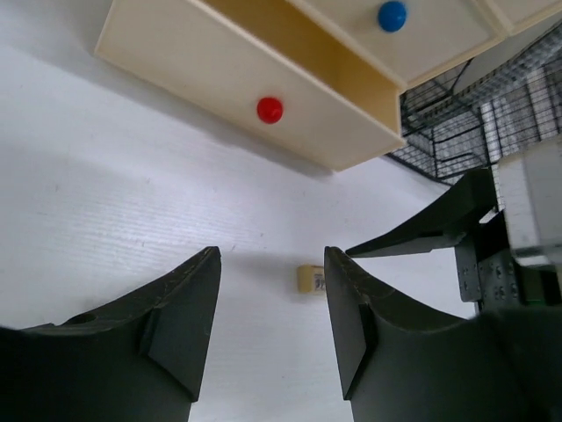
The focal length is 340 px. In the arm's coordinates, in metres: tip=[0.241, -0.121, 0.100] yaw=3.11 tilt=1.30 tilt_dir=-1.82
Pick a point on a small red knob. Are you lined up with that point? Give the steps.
Small red knob: pixel (270, 107)
Spot straight below the gripper: (181, 280)
Error right in the picture: about 0.032 m
Error up in the picture: about 0.117 m
Picture right, in the arm's axes = (cos(yaw), sin(yaw)) = (cos(3.11), sin(3.11)) = (-1.000, 0.032)
Picture up, in the arm's axes = (-sin(yaw), cos(yaw)) = (-0.032, -1.000)
Move = error right * picture right + error up * picture up = 0.032 * (-1.000, 0.032) + 0.117 * (-0.032, -1.000) = (-0.036, -0.116) m
New position = tip + move = (0.241, -0.121) + (-0.036, -0.116) = (0.205, -0.237) m
Distance to move = sqrt((-0.036)^2 + (-0.116)^2) = 0.121 m
Lined up (within 0.02 m)? 0.121 >= 0.02, so no
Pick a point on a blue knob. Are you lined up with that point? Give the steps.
Blue knob: pixel (392, 12)
Spot straight below the gripper: (181, 280)
Error right in the picture: about 0.075 m
Error up in the picture: about 0.165 m
Picture right, in the arm's axes = (cos(yaw), sin(yaw)) = (cos(3.11), sin(3.11)) = (-1.000, 0.032)
Picture up, in the arm's axes = (-sin(yaw), cos(yaw)) = (-0.032, -1.000)
Move = error right * picture right + error up * picture up = 0.075 * (-1.000, 0.032) + 0.165 * (-0.032, -1.000) = (-0.080, -0.163) m
New position = tip + move = (0.241, -0.121) + (-0.080, -0.163) = (0.161, -0.284) m
Distance to move = sqrt((-0.080)^2 + (-0.163)^2) = 0.182 m
Lined up (within 0.02 m)? 0.182 >= 0.02, so no
